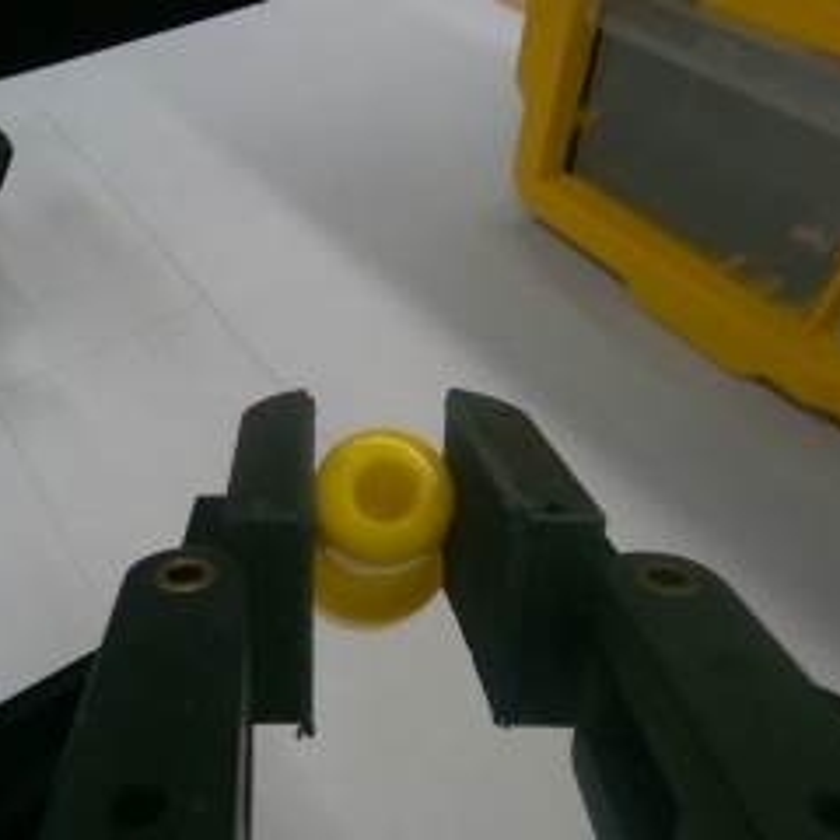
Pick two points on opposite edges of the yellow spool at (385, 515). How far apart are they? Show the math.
True size ≈ 2.6 cm
Endpoints: (385, 428), (385, 624)
Size in pixels = 624 - 428 = 196 px
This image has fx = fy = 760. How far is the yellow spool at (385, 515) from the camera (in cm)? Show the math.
Depth = focal length · true size / size in pixels = 760 · 2.6 / 196 = 10.1 cm
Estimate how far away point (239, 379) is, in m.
0.285
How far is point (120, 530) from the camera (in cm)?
24.5
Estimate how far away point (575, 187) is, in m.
0.314
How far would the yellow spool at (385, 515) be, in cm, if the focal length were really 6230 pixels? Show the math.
Depth = focal length · true size / size in pixels = 6230 · 2.6 / 196 = 82.6 cm
